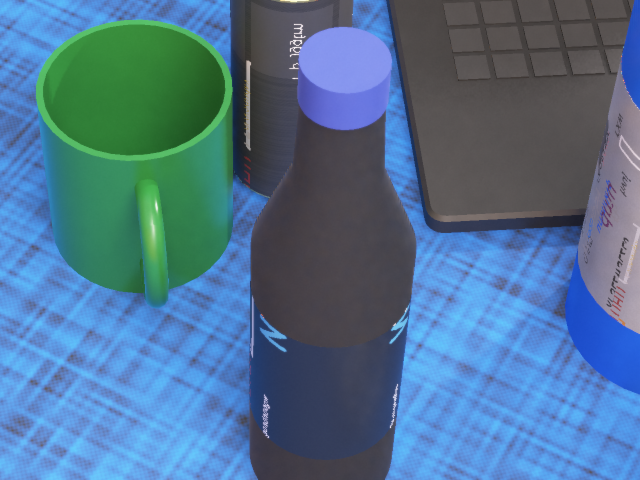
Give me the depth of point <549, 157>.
roughly 0.852 meters

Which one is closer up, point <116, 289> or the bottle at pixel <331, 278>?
the bottle at pixel <331, 278>

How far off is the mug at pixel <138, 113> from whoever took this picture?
roughly 0.834 meters

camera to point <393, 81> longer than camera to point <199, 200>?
yes

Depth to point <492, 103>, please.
roughly 0.873 meters

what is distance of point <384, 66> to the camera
roughly 0.579 meters

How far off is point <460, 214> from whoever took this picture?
roughly 0.828 meters

